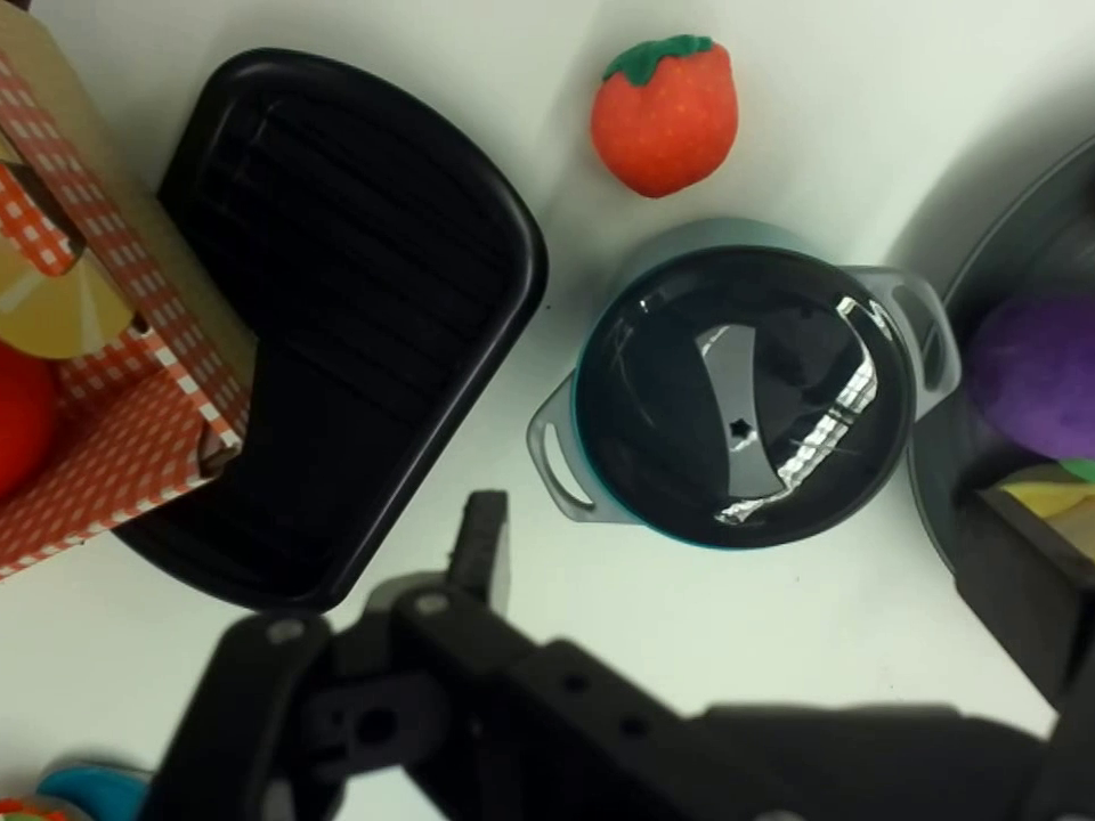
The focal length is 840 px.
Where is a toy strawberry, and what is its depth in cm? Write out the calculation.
Location: (664, 120)
Endpoints: (591, 131), (737, 103)
Size in the image = sqrt((737 - 591)^2 + (131 - 103)^2) = 149 px
True size: about 5.3 cm
Distance from the camera = focal length * true size / size in the image = 840 * 5.3 / 149 = 29.9 cm
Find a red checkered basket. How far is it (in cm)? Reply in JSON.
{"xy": [212, 393], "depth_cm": 27.1}
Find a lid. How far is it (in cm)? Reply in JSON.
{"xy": [651, 398], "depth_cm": 28.6}
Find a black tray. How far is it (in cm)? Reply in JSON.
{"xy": [370, 229], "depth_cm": 36.4}
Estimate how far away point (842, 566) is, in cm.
40.4
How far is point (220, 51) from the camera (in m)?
0.34
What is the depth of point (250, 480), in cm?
41.8
